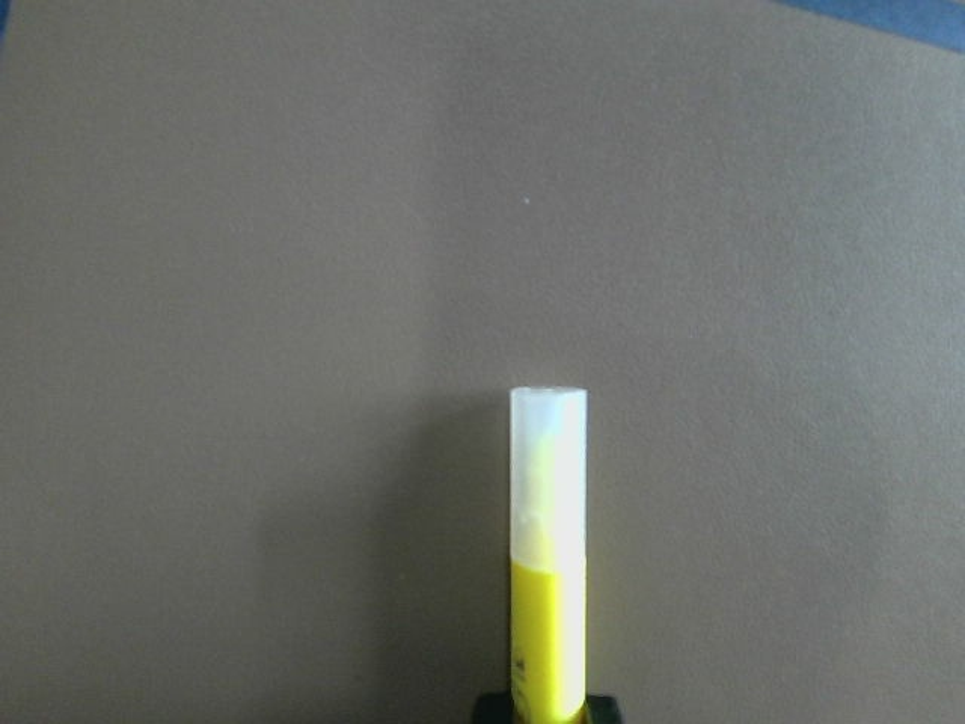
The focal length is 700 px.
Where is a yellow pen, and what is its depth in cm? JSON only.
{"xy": [548, 573], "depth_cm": 12.4}
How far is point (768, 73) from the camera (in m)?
0.15
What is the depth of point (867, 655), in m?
0.16
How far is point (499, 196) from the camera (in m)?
0.15
